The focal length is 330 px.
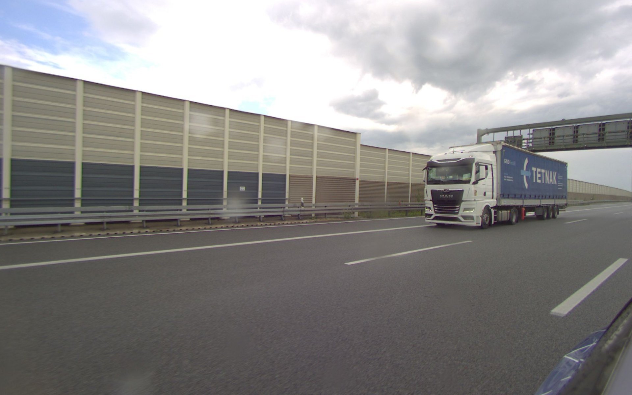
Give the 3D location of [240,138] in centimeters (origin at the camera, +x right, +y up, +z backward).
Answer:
(-368, 274, -1681)

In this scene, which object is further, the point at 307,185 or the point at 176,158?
the point at 307,185

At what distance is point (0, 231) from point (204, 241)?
694cm

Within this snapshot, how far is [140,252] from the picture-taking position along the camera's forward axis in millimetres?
7967

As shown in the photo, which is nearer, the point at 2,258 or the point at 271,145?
the point at 2,258

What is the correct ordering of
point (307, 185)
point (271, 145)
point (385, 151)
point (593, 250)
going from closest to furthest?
point (593, 250) < point (271, 145) < point (307, 185) < point (385, 151)

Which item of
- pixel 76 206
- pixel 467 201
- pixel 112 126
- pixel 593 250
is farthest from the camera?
pixel 467 201

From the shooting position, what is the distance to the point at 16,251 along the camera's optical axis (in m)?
7.71

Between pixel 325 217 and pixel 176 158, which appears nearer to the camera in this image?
pixel 176 158

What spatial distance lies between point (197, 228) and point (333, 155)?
424 inches

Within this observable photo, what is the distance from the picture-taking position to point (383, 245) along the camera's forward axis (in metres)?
9.37

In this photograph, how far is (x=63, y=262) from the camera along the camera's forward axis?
6802mm

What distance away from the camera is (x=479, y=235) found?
12.0m

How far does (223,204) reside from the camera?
1508 cm

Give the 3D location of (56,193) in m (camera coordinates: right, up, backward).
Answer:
(-9.49, 0.00, -12.13)

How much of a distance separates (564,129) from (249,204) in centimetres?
3299

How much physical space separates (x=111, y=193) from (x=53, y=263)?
24.0 feet

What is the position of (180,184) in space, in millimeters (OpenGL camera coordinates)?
(-6017, 421, -14982)

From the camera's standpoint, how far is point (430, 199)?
52.4 ft

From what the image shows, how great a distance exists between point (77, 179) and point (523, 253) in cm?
1493

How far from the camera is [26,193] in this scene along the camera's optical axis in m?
11.6

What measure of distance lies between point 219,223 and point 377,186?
60.1 ft

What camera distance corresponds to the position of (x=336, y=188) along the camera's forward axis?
21.2m
